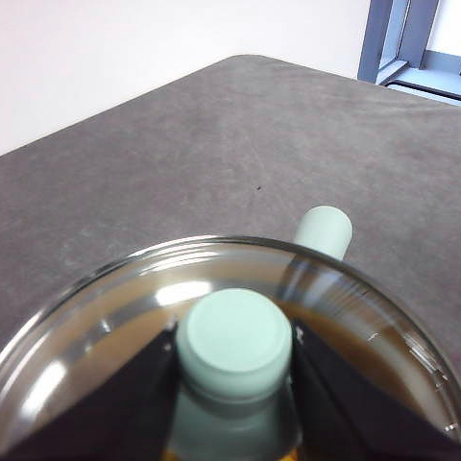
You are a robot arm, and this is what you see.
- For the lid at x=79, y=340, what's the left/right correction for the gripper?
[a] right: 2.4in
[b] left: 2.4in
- b
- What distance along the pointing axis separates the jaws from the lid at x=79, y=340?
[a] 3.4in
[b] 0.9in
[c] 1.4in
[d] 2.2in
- c
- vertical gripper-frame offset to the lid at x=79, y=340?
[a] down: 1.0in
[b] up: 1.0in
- a
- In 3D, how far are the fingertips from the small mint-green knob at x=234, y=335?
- 0.8in
